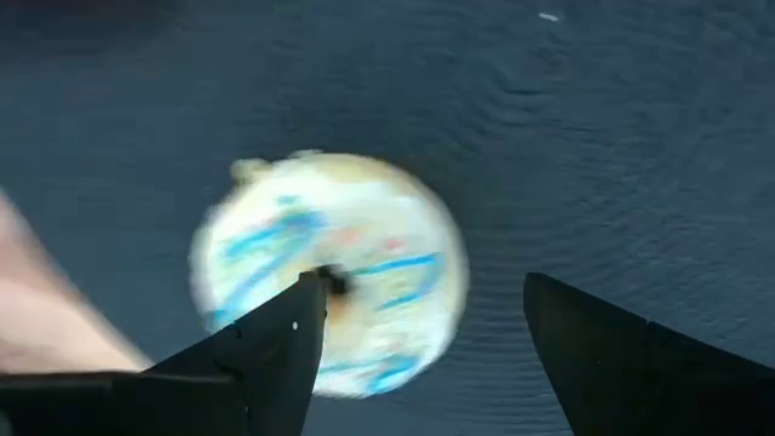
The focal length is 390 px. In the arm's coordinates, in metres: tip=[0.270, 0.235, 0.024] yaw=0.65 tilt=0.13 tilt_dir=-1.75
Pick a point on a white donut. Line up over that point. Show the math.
White donut: pixel (321, 210)
Where the gripper would land: (425, 277)
Offset right in the picture ≈ -0.028 m
Offset up in the picture ≈ 0.020 m
Picture right, in the arm's axes = (cos(yaw), sin(yaw)) = (cos(0.65), sin(0.65)) = (0.796, 0.605)
Picture up, in the arm's axes = (-sin(yaw), cos(yaw)) = (-0.605, 0.796)
Move = offset right × picture right + offset up × picture up = -0.028 × (0.796, 0.605) + 0.020 × (-0.605, 0.796) = (-0.034, -0.001) m
New position = tip + move = (0.270, 0.235) + (-0.034, -0.001) = (0.236, 0.234) m
Distance to move = √((-0.034)² + (-0.001)²) = 0.034 m
Lined up before the move (within 0.02 m)? 0.034 ≥ 0.02, so no
